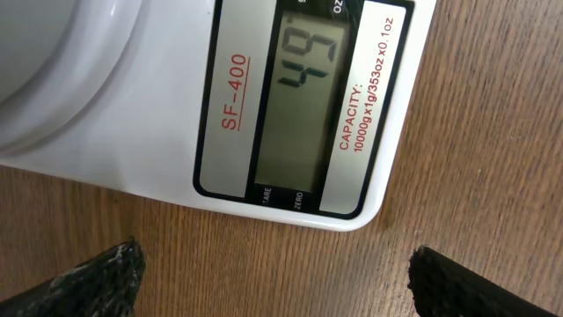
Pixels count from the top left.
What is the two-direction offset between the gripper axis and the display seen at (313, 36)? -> Right 1.0 cm, up 6.8 cm
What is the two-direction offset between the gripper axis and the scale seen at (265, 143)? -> Left 0.4 cm, up 3.7 cm
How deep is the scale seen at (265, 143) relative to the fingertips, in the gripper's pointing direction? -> 1.2 cm
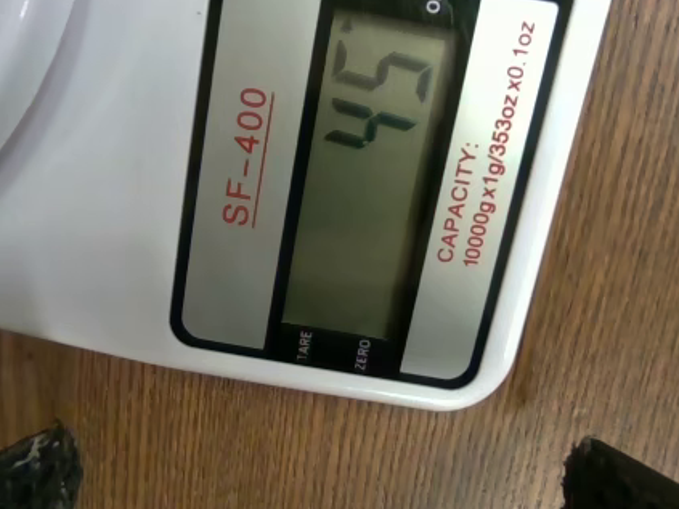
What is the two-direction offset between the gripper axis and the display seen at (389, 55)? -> Right 1.0 cm, up 6.8 cm
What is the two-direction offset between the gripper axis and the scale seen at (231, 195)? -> Left 1.6 cm, up 4.6 cm
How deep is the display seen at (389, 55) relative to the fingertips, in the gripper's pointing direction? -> 2.0 cm
